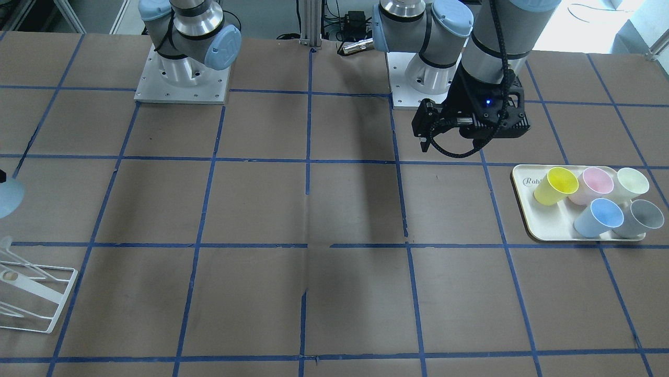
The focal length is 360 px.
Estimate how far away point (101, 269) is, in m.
0.801
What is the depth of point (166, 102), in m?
1.044
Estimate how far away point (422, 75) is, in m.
1.069
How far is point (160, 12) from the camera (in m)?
0.879
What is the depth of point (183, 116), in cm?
102.6
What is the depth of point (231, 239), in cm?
85.2
